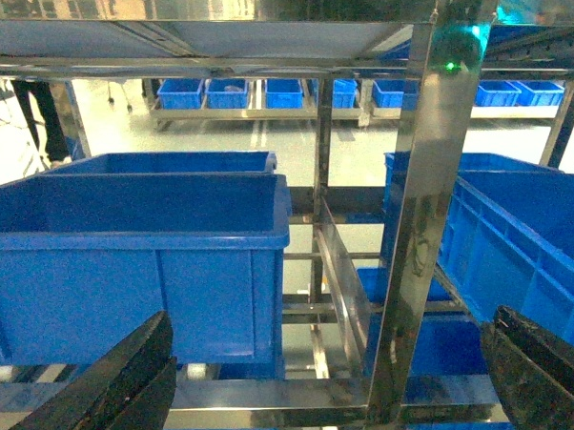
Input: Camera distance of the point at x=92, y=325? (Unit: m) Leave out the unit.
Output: 0.456
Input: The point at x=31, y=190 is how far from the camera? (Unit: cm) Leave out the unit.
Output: 70.9
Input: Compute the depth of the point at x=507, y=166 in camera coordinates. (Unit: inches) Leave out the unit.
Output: 39.3
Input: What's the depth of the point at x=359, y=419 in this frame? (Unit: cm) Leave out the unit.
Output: 42.1
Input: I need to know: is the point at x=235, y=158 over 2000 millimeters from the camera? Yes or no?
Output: No
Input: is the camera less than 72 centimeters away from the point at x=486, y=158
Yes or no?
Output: No
